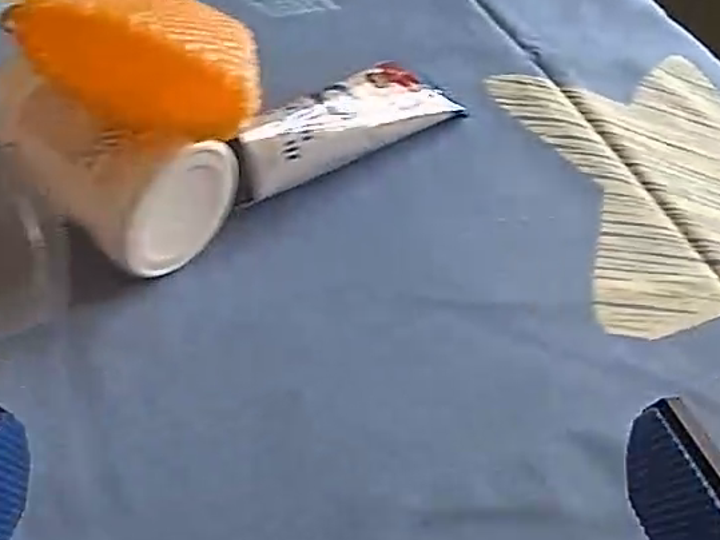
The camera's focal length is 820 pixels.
At what distance from the camera does the orange sponge at (132, 55) appear? Answer in a sentence.
Along the camera's viewing axis, the orange sponge at (132, 55) is 20.1 centimeters out.

The toothpaste tube at (273, 162): how wide? Answer in a sentence.
Width-wise, the toothpaste tube at (273, 162) comes in at 2.8 centimeters.

How far from the camera would you say the blue-clothed counter at (326, 523) is? Answer in a sentence.
The depth of the blue-clothed counter at (326, 523) is 19.2 centimeters.

From where this photo was taken, how far away is the toothpaste tube at (273, 162)? Answer in a sentence.
The distance from the camera to the toothpaste tube at (273, 162) comes out to 25.9 centimeters.

Could you tell me how far apart the blue-clothed counter at (326, 523) and the toothpaste tube at (273, 162) really are? Reply in plain English.
Straight-line distance, the blue-clothed counter at (326, 523) to the toothpaste tube at (273, 162): 11.5 centimeters.

